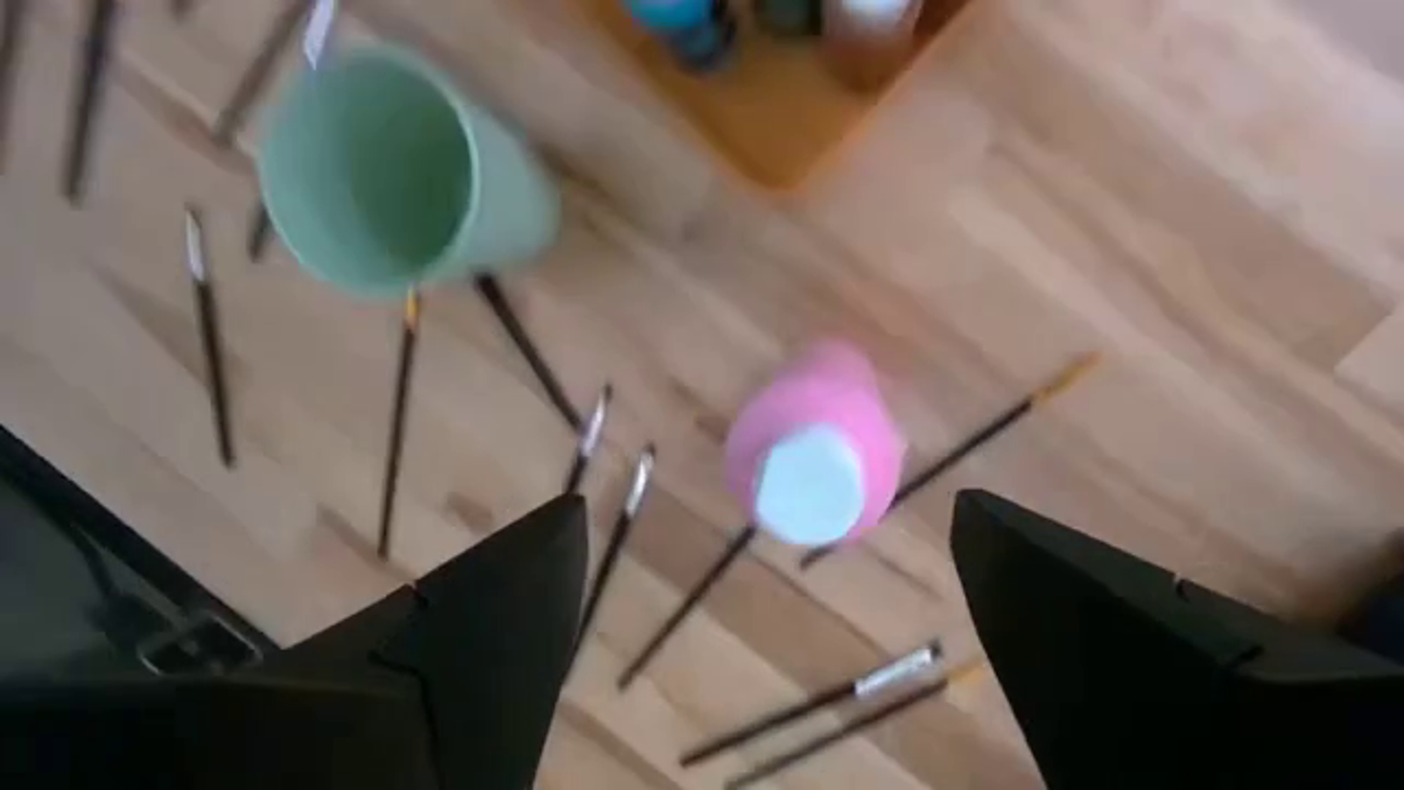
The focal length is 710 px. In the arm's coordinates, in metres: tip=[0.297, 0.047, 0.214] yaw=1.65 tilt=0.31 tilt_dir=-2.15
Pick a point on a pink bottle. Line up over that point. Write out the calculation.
Pink bottle: pixel (817, 446)
Spot straight below the gripper: (830, 423)
Gap right in the picture ≈ -0.002 m
Gap up in the picture ≈ -0.004 m
Picture right, in the arm's axes = (cos(yaw), sin(yaw)) = (cos(1.65), sin(1.65)) = (-0.079, 0.997)
Picture up, in the arm's axes = (-sin(yaw), cos(yaw)) = (-0.997, -0.079)
Move = gap right · picture right + gap up · picture up = -0.002 · (-0.079, 0.997) + (-0.004) · (-0.997, -0.079) = (0.004, -0.002) m
Target = tip + move = (0.297, 0.047) + (0.004, -0.002) = (0.301, 0.045) m
Distance to move = √(0.004² + (-0.002)²) = 0.004 m
Already lined up (within 0.02 m)? 0.004 < 0.02, so yes
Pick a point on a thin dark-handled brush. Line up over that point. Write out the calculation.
Thin dark-handled brush: pixel (411, 314)
Spot straight below the gripper: (830, 423)
Gap right in the picture ≈ -0.223 m
Gap up in the picture ≈ 0.016 m
Picture right, in the arm's axes = (cos(yaw), sin(yaw)) = (cos(1.65), sin(1.65)) = (-0.079, 0.997)
Picture up, in the arm's axes = (-sin(yaw), cos(yaw)) = (-0.997, -0.079)
Move = gap right · picture right + gap up · picture up = -0.223 · (-0.079, 0.997) + 0.016 · (-0.997, -0.079) = (0.002, -0.224) m
Target = tip + move = (0.297, 0.047) + (0.002, -0.224) = (0.299, -0.177) m
Distance to move = √(0.002² + (-0.224)²) = 0.224 m
Already lined up (within 0.02 m)? 0.224 ≥ 0.02, so no
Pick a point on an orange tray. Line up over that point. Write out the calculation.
Orange tray: pixel (773, 110)
Spot straight below the gripper: (830, 423)
Gap right in the picture ≈ -0.042 m
Gap up in the picture ≈ 0.107 m
Picture right, in the arm's axes = (cos(yaw), sin(yaw)) = (cos(1.65), sin(1.65)) = (-0.079, 0.997)
Picture up, in the arm's axes = (-sin(yaw), cos(yaw)) = (-0.997, -0.079)
Move = gap right · picture right + gap up · picture up = -0.042 · (-0.079, 0.997) + 0.107 · (-0.997, -0.079) = (-0.103, -0.050) m
Target = tip + move = (0.297, 0.047) + (-0.103, -0.050) = (0.194, -0.003) m
Distance to move = √((-0.103)² + (-0.050)²) = 0.114 m
Already lined up (within 0.02 m)? 0.114 ≥ 0.02, so no
